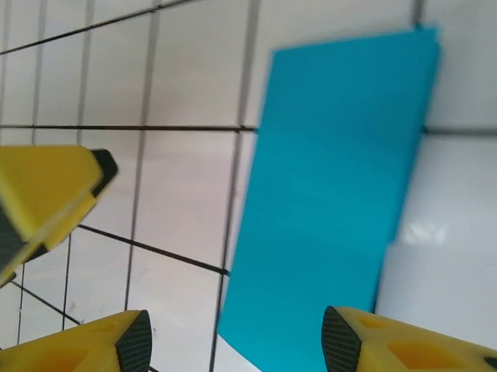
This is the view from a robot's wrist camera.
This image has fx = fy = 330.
(1) Would the gripper still be short of the teal sheet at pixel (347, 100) after advancing 44 mm in the direction it points? Write 1 for yes and 0 for no.
Solution: 1
